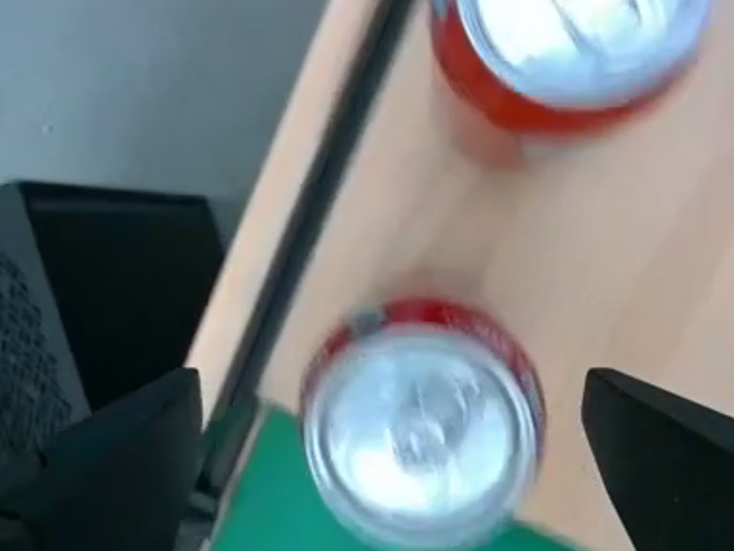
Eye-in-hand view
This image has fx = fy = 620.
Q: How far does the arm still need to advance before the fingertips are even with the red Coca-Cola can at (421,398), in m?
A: 0.028 meters
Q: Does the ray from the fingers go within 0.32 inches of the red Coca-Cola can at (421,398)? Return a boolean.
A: false
